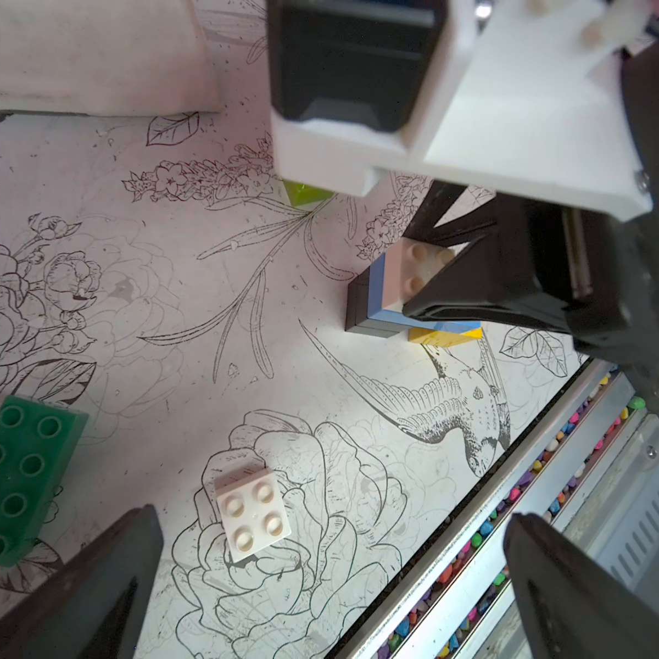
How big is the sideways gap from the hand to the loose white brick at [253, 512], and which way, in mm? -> left: 42 mm
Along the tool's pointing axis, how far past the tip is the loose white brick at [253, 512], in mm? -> 67 mm
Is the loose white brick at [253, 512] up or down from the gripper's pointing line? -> down
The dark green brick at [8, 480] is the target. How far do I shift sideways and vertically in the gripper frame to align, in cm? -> left: 14.5 cm, then down: 4.4 cm
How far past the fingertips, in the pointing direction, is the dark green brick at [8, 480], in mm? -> 55 mm
